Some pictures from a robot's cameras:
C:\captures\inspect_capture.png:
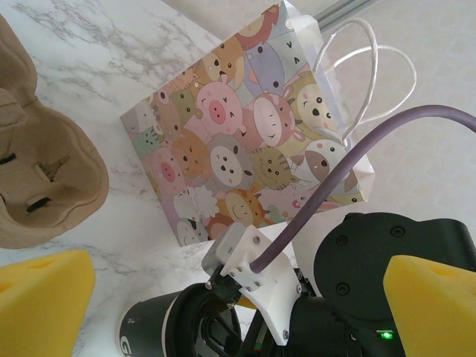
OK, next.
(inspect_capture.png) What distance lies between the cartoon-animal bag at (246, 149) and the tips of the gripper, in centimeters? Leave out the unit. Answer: 23.5
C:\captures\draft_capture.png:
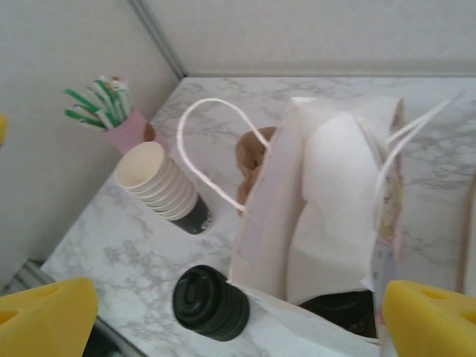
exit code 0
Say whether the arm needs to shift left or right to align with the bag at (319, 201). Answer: right
